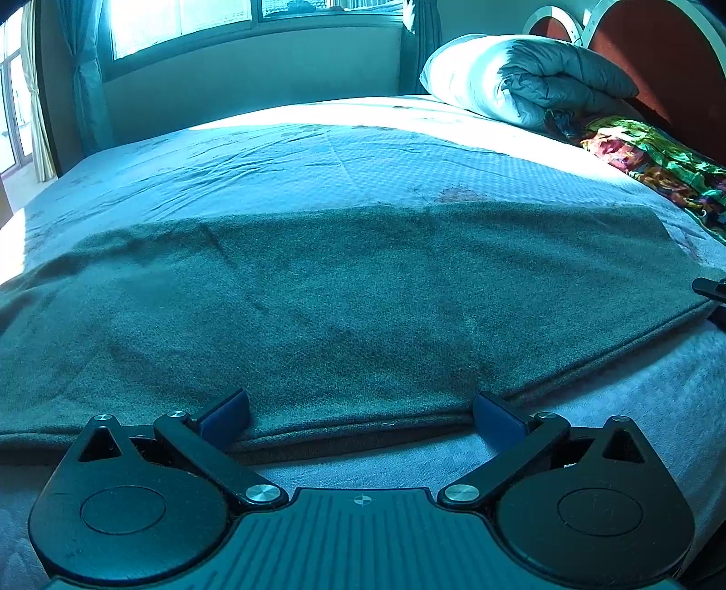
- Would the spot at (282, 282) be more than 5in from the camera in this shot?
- Yes.
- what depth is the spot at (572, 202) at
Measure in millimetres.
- 300mm.
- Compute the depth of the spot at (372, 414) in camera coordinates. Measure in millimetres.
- 132mm.
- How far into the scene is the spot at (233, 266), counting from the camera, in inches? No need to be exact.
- 8in.
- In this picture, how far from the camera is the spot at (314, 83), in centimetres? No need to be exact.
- 139cm.
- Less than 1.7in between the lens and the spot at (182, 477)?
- No.
